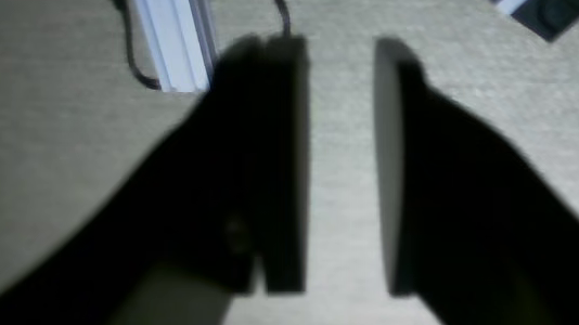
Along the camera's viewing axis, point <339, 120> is 812 mm out.
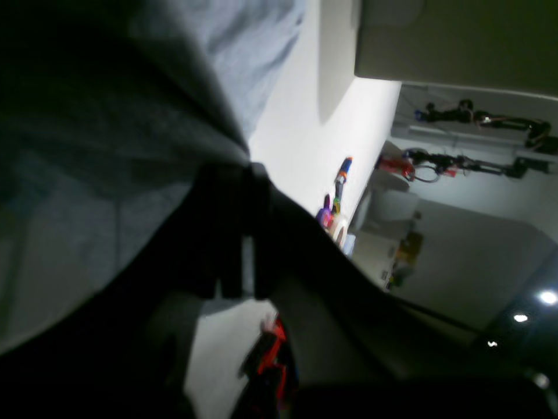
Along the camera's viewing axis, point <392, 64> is 575 mm out.
